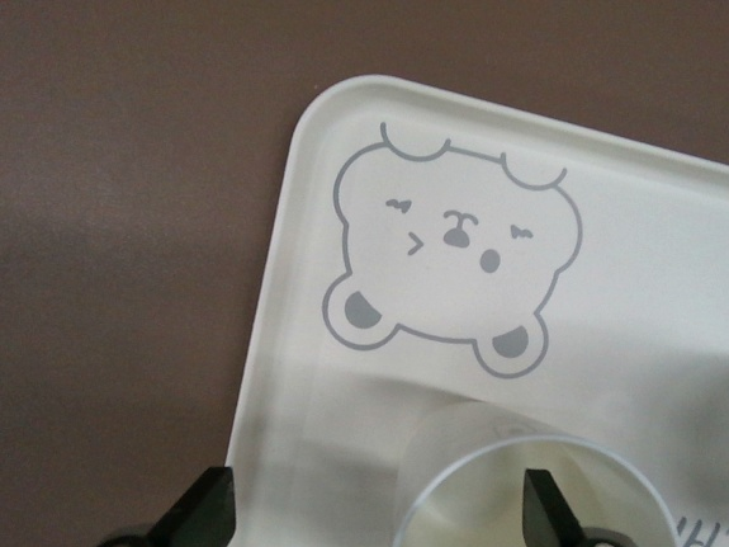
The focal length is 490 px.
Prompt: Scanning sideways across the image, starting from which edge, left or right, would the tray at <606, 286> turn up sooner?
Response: right

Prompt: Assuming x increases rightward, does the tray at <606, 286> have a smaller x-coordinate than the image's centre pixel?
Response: no

